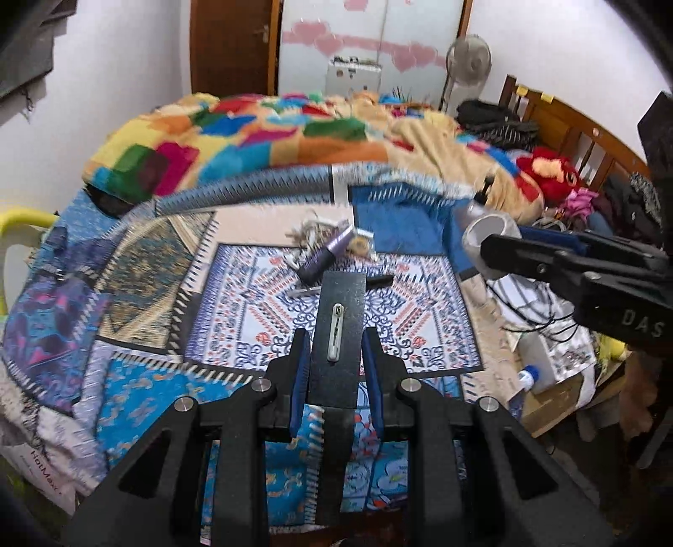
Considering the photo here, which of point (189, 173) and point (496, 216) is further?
point (189, 173)

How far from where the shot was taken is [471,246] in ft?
0.453

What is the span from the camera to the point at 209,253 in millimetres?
315

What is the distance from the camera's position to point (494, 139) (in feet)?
3.063

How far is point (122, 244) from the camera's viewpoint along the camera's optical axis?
31.9cm

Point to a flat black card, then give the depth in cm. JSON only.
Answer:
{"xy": [339, 324], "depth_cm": 12.7}

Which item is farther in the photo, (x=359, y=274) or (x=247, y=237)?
(x=247, y=237)

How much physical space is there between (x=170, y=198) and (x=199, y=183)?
0.275 feet

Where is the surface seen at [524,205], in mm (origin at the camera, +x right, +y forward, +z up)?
(525, 569, 184)

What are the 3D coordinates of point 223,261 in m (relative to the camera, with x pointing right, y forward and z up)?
(-0.146, 0.309, 0.012)

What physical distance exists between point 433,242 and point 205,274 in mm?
322

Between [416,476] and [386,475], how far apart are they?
243mm

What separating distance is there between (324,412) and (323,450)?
3.9 centimetres

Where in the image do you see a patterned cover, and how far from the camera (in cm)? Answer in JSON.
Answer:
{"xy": [139, 261], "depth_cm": 29.8}

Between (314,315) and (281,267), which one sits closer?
(314,315)

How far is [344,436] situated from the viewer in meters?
0.199

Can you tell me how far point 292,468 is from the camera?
0.201 m

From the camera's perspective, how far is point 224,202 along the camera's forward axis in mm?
461

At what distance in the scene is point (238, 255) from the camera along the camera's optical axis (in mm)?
318
